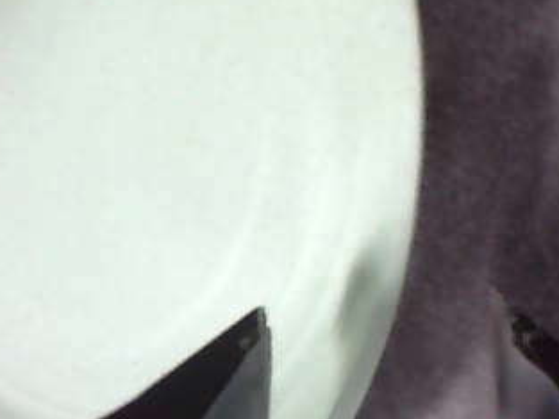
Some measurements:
Query: Please estimate how far point x=461, y=289 lies from point x=315, y=405. I need it in centimeters.
Result: 3.2 cm
Query: I'd like the distance from the camera to point x=315, y=405. I need it in centimeters.
Result: 13.8 cm
Query: What distance separates point x=77, y=52 from point x=38, y=325 in centimeters?
Result: 6.5 cm
Query: Say how far point x=11, y=259 is from point x=290, y=132. I need it in centimeters.
Result: 9.1 cm
Query: Relative to the camera, is point x=290, y=132 farther off than point x=106, y=20? Yes or no?
Result: no
